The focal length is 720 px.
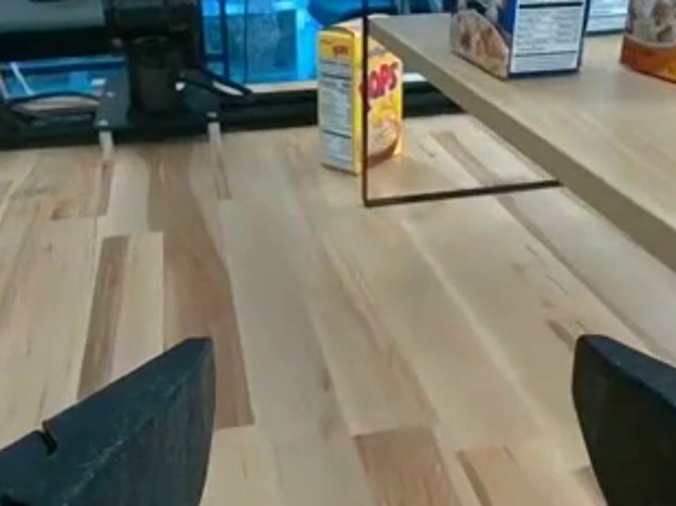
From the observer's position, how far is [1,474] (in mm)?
65

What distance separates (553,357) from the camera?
397 millimetres

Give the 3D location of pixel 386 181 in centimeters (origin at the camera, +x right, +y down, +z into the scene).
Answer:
(4.3, -6.3, 62.7)

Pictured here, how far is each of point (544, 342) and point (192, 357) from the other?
344 mm

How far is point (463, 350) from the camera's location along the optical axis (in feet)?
1.325

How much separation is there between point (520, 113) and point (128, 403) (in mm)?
257

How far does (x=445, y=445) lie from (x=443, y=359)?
0.067 metres

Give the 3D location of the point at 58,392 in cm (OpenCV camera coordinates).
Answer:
(-14.7, 7.3, 37.4)

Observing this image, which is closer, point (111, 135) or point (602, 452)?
point (602, 452)

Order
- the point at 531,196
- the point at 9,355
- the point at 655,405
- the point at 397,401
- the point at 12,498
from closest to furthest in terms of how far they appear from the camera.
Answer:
1. the point at 12,498
2. the point at 655,405
3. the point at 397,401
4. the point at 9,355
5. the point at 531,196

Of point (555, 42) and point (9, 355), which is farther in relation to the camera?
point (9, 355)

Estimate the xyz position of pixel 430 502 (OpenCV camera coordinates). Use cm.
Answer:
(4.0, 10.7, 30.7)

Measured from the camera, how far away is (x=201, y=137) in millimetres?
734

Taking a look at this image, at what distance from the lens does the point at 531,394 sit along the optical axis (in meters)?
0.368

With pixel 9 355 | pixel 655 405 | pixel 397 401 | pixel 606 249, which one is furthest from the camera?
pixel 606 249

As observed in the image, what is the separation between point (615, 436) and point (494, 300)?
364 mm

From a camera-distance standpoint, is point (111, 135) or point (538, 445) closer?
point (538, 445)

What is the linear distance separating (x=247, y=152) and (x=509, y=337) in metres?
0.367

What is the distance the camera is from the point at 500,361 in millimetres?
393

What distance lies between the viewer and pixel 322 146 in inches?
25.64

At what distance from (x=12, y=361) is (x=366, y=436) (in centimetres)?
20.5

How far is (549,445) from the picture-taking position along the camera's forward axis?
1.102ft

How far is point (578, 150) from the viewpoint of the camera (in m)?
0.262
